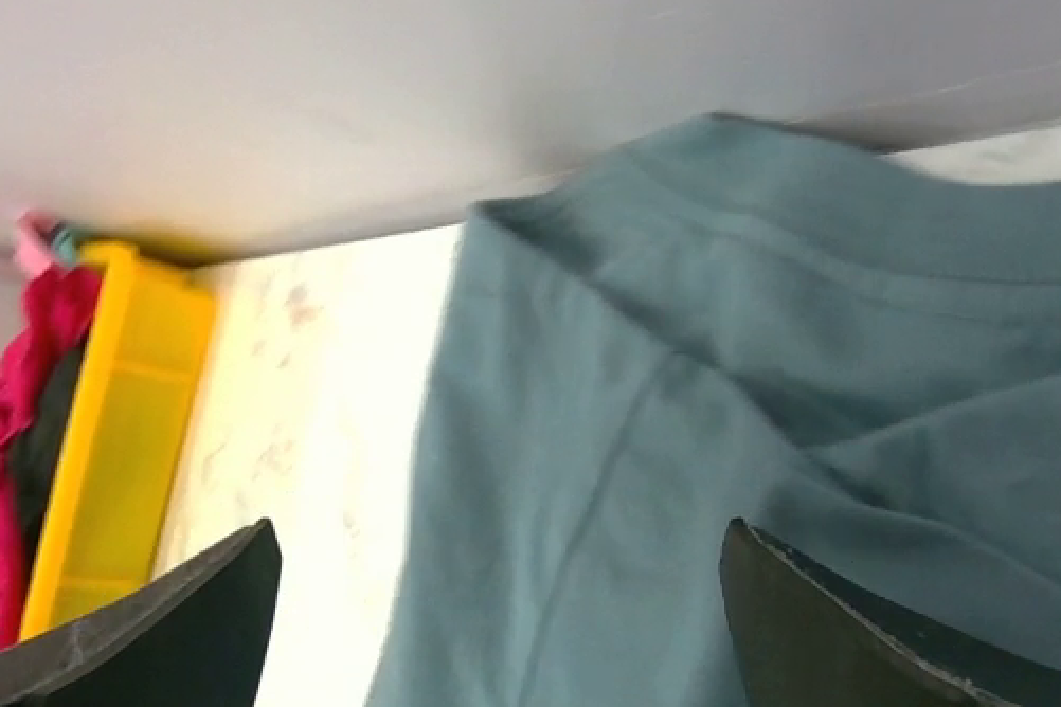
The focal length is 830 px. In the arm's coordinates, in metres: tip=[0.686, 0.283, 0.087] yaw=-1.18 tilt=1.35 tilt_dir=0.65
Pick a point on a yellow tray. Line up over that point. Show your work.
Yellow tray: pixel (153, 320)
Going straight down, the gripper lands at: (703, 584)
Offset right in the picture ≈ -0.320 m
Offset up in the picture ≈ 0.188 m
Picture right, in the arm's axes = (cos(yaw), sin(yaw)) = (cos(-1.18), sin(-1.18)) = (0.381, -0.925)
Picture up, in the arm's axes = (-sin(yaw), cos(yaw)) = (0.925, 0.381)
Move = offset right × picture right + offset up × picture up = -0.320 × (0.381, -0.925) + 0.188 × (0.925, 0.381) = (0.052, 0.368) m
Goal = tip + move = (0.686, 0.283) + (0.052, 0.368) = (0.738, 0.651) m
Distance to move = √(0.052² + 0.368²) = 0.372 m
Lined up to begin with (within 0.02 m)? 0.372 ≥ 0.02, so no
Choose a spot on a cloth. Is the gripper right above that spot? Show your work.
Cloth: pixel (816, 341)
Going straight down, the gripper lands at: (703, 584)
Offset right in the picture ≈ 0.037 m
Offset up in the picture ≈ 0.047 m
Picture right, in the arm's axes = (cos(yaw), sin(yaw)) = (cos(-1.18), sin(-1.18)) = (0.381, -0.925)
Picture up, in the arm's axes = (-sin(yaw), cos(yaw)) = (0.925, 0.381)
Move = offset right × picture right + offset up × picture up = 0.037 × (0.381, -0.925) + 0.047 × (0.925, 0.381) = (0.058, -0.016) m
Goal = tip + move = (0.686, 0.283) + (0.058, -0.016) = (0.744, 0.267) m
Distance to move = √(0.058² + (-0.016)²) = 0.060 m
Lined up (within 0.02 m)? 0.060 ≥ 0.02, so no
